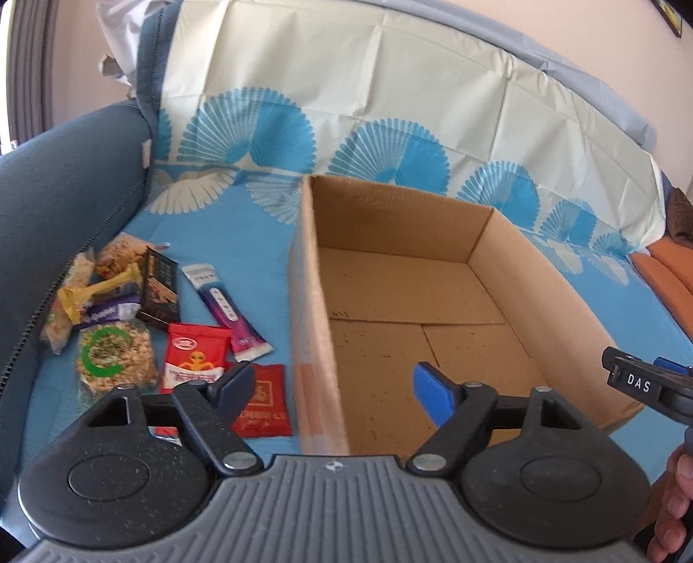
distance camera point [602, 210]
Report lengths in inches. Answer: 29.1 in
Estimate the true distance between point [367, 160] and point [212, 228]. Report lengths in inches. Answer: 13.5 in
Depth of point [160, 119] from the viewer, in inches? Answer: 19.3 in
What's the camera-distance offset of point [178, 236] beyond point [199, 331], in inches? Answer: 4.8 in
